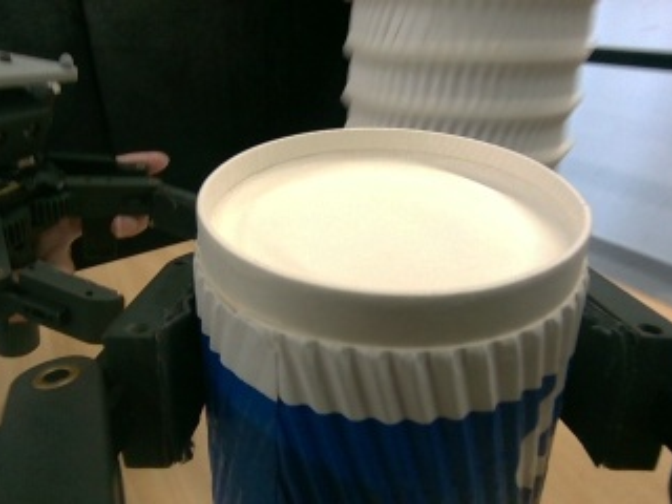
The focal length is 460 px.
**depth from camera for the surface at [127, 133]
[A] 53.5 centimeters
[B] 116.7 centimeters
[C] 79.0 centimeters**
B

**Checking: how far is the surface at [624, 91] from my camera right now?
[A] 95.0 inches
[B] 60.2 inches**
B

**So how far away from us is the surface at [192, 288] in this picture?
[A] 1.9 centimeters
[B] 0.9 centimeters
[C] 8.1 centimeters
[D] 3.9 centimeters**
C

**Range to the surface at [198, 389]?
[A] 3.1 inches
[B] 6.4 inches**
A

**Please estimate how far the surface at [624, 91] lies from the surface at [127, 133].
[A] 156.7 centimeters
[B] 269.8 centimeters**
A

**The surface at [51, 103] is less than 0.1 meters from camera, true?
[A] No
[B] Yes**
A

